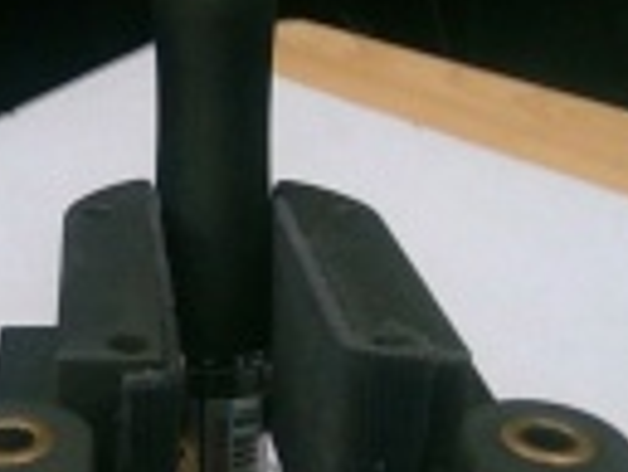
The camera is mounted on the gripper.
### Would the spot at (406,177) be farther from the viewpoint than the spot at (284,41)? Write 1 for yes and 0 for no.
0

### What distance separates the spot at (460,236) from the camera? I need it in inches.
~18.6 inches

### Need depth of the spot at (440,211) from the camera. I need it in inches.
~19.2 inches

### Is the spot at (474,17) at less than 200 inches from the camera? Write 1 for yes and 0 for no.
1

### what is distance of the spot at (21,289) to the camera
I need it in inches.
~17.9 inches

### What's the z-distance of the spot at (36,109) from the camera? I need it in inches.
~23.7 inches

